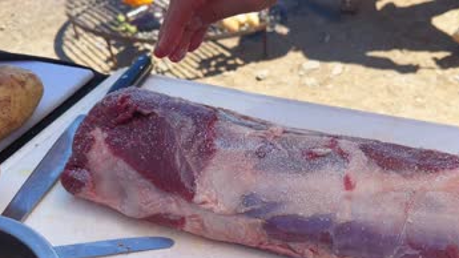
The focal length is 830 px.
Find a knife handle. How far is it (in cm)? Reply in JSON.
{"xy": [133, 73], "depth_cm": 85.4}
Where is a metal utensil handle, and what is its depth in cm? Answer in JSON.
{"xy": [111, 248], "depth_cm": 70.0}
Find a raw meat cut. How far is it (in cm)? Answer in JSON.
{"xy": [289, 188], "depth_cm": 69.5}
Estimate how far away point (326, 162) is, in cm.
70.4
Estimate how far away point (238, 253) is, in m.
0.70
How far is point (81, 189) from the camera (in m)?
0.73
